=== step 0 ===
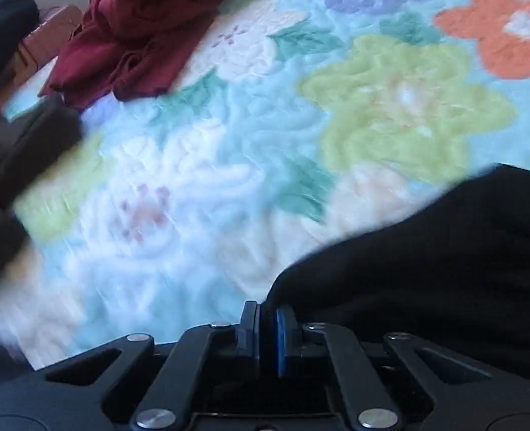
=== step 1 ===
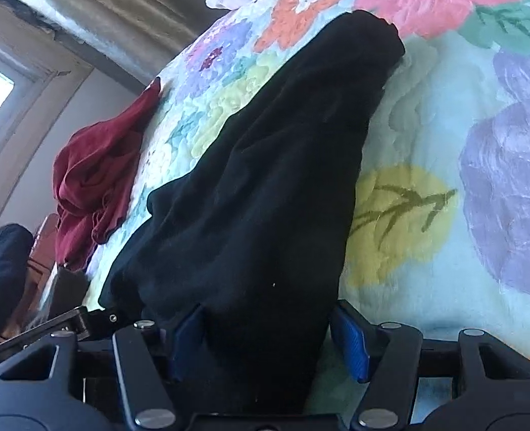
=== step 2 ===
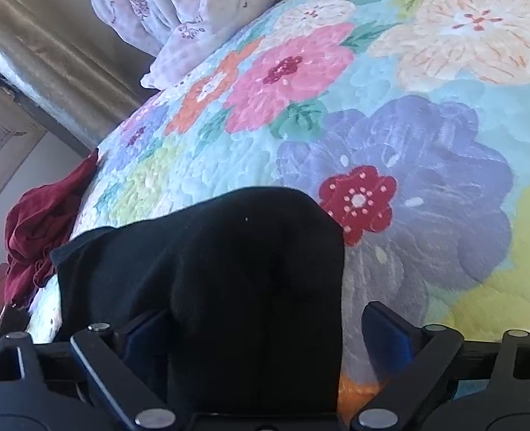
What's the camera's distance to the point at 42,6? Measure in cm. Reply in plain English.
The distance between the lens and the point at 42,6 is 107.1 centimeters.
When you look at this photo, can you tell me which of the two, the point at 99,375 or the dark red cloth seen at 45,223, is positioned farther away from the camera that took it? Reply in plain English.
Of the point at 99,375 and the dark red cloth seen at 45,223, the one sitting further away is the dark red cloth seen at 45,223.
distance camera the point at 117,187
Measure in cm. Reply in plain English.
The z-distance from the camera to the point at 117,187 is 49.1 centimeters.
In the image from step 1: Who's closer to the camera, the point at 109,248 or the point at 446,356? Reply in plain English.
Looking at the point at 109,248 and the point at 446,356, what sits nearer the lens is the point at 446,356.
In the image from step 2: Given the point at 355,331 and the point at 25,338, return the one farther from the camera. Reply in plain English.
Ranking the point at 355,331 and the point at 25,338 by depth, the farther comes out as the point at 355,331.
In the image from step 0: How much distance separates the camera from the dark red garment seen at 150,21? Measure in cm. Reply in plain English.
Judging by eye, the dark red garment seen at 150,21 is 35.0 centimeters from the camera.
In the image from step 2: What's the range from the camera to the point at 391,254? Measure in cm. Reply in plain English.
The point at 391,254 has a depth from the camera of 15.1 centimeters.
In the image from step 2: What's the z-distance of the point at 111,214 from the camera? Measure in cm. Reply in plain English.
The z-distance from the camera to the point at 111,214 is 46.0 centimeters.
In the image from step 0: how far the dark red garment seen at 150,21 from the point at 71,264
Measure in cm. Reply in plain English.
The direct distance between the dark red garment seen at 150,21 and the point at 71,264 works out to 26.7 centimeters.
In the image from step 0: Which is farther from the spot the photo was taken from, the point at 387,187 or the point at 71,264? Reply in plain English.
Depth comparison of the point at 387,187 and the point at 71,264: the farther is the point at 71,264.
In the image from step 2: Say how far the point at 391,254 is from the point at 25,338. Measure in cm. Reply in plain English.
Measured in 3D, the distance from the point at 391,254 to the point at 25,338 is 13.5 centimeters.
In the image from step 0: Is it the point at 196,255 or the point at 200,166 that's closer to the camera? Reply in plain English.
For the point at 196,255 versus the point at 200,166, closer to the camera is the point at 196,255.
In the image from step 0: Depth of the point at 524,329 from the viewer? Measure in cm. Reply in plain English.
Along the camera's viewing axis, the point at 524,329 is 11.3 centimeters out.
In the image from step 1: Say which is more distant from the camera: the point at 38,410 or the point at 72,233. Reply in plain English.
Comparing how far the point at 38,410 and the point at 72,233 are from the camera, the farther is the point at 72,233.
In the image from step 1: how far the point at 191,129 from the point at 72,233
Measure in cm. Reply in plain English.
The segment joining the point at 191,129 and the point at 72,233 has a length of 27.2 centimeters.
